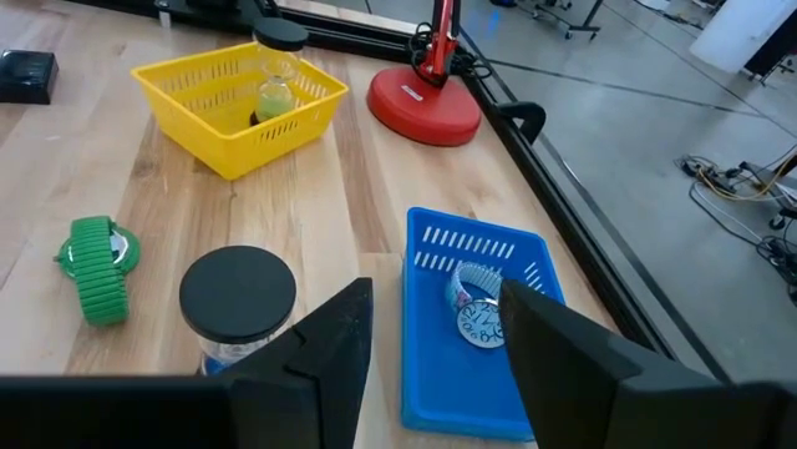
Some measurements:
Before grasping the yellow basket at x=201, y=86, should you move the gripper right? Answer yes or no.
No

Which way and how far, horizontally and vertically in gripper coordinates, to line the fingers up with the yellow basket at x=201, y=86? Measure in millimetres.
Left 195mm, then up 47mm

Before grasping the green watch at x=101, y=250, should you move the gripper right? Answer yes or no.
No

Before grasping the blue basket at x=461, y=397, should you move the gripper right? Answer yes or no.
Yes

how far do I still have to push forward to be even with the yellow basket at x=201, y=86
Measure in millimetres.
299mm

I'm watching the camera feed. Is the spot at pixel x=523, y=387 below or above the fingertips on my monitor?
Below

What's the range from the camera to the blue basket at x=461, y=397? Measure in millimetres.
267mm

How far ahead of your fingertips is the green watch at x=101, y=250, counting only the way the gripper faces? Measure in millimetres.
114mm

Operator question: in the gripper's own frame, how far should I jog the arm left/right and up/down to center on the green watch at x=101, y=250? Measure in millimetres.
Left 181mm, then down 36mm

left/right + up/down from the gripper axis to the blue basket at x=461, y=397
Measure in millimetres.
Right 30mm, then down 143mm

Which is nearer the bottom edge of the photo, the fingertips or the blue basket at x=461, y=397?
The blue basket at x=461, y=397

